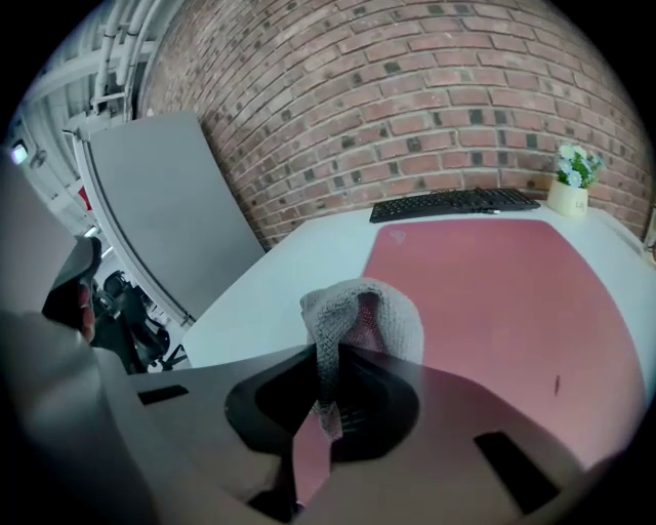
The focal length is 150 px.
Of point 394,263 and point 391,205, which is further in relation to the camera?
point 391,205

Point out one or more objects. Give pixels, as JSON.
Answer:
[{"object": "grey cloth", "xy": [361, 308]}]

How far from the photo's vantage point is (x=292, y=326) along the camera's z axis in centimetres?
20.7

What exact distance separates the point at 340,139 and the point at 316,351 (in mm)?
548

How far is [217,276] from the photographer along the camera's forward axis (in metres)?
0.58

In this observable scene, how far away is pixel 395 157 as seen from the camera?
37.7cm

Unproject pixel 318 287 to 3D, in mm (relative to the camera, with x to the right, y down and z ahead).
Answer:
(-17, 36, 257)

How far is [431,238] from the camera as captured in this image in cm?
25.0

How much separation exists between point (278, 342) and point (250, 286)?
0.21 metres

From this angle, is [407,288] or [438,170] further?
[438,170]

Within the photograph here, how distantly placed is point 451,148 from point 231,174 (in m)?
0.92

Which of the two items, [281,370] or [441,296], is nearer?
[281,370]

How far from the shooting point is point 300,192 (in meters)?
0.58

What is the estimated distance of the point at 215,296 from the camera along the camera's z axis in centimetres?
57.2

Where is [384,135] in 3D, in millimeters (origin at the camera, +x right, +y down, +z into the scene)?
(162, -374, 349)

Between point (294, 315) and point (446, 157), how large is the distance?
544mm

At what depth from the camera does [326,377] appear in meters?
0.09

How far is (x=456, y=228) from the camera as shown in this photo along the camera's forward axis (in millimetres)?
245
